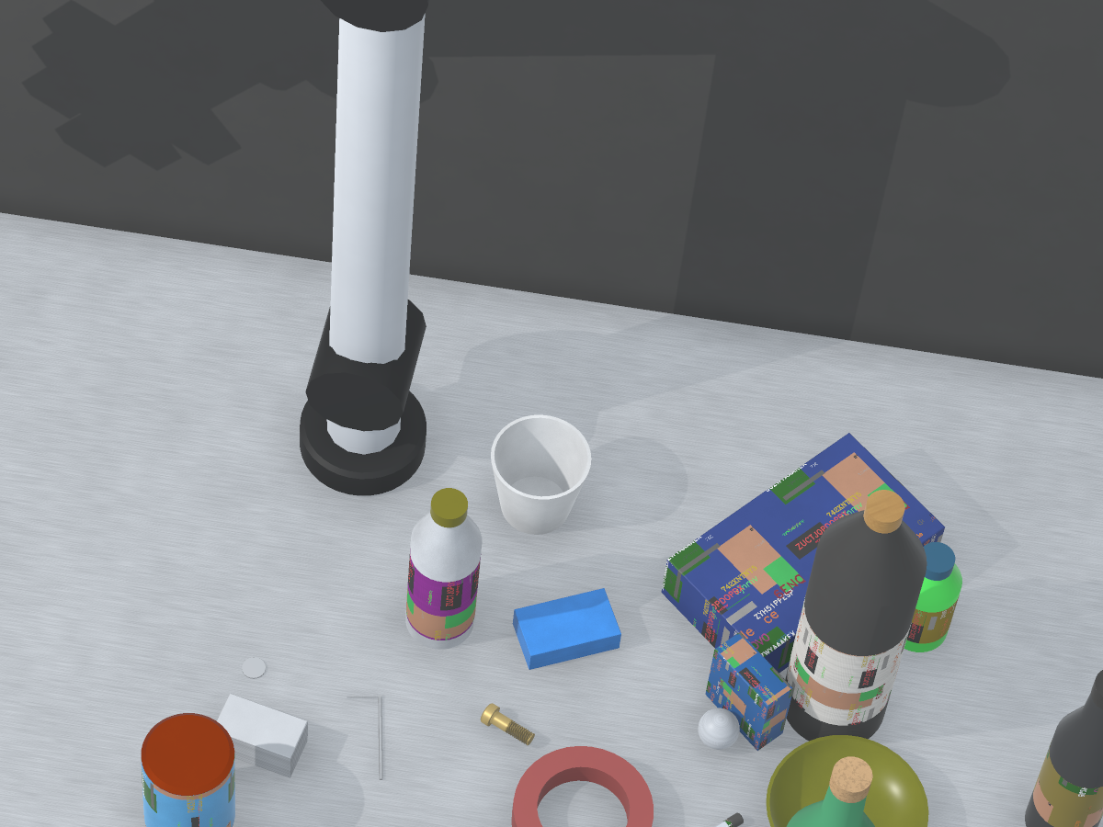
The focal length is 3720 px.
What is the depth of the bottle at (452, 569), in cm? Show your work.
True size ≈ 5.7 cm
Endpoints: (409, 566), (479, 571)
Apparent size = √((479 − 409)² + (571 − 566)²) = 70 px
Distance from the camera = focal length × true size ÷ apparent size = 3720 × 5.7 ÷ 70 = 302.9 cm
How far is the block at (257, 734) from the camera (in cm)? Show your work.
True size ≈ 7.4 cm
Endpoints: (217, 720), (302, 750)
Apparent size = √((302 − 217)² + (750 − 720)²) = 90 px
Distance from the camera = focal length × true size ÷ apparent size = 3720 × 7.4 ÷ 90 = 305.9 cm
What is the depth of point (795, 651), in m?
3.052
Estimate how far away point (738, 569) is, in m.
3.134
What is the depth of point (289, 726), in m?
3.047
